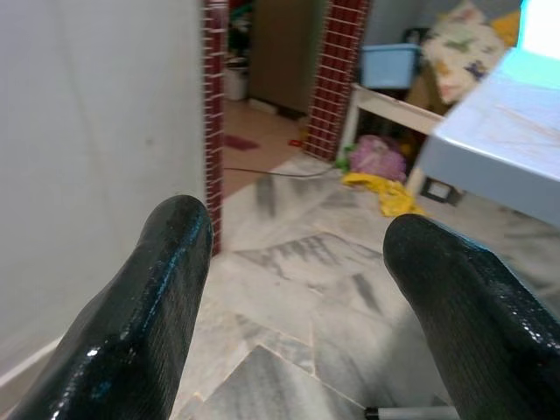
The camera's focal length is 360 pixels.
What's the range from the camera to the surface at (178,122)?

84.3 centimetres.

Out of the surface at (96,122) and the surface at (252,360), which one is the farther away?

The surface at (252,360).

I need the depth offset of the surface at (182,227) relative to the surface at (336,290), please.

-102.8 centimetres.

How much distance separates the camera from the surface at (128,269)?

6.8 centimetres.

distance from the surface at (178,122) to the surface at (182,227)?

82.1 centimetres.

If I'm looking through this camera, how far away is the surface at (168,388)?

7.0 centimetres.

